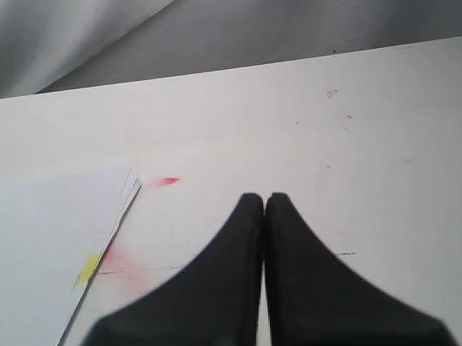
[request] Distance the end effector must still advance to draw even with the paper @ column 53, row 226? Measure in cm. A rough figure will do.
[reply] That'd be 26 centimeters.
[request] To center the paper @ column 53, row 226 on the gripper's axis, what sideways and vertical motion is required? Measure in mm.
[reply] Move the gripper 203 millimeters to the left and 164 millimeters down.
